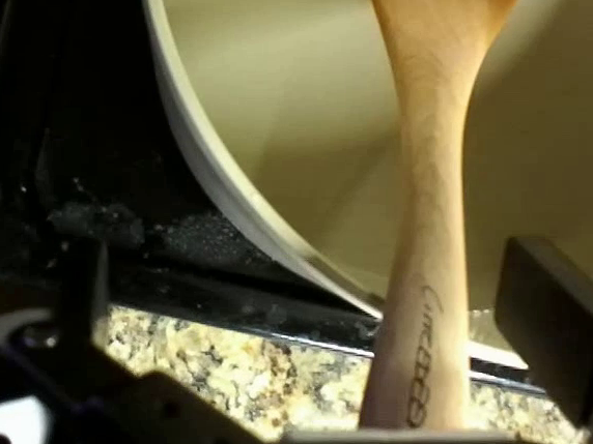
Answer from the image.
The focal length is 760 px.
Compare the point at (271, 54) with the point at (458, 295): which one is closer to the camera? The point at (458, 295).
Tell me the distance from the viewpoint to the point at (226, 321). I need it in inches. No need to be exact. 12 inches.
Guess how far the point at (294, 339) is from the lens. I need it in inches. No need to be exact. 12 inches.
At what distance from the camera does the point at (272, 40) appear, in inches? No need to be exact. 12 inches.
What's the distance from my viewpoint to the point at (393, 120), in inches? No need to be exact. 12 inches.
From the point at (272, 40), how far is the point at (294, 339), in inches? No need to be exact. 5 inches.
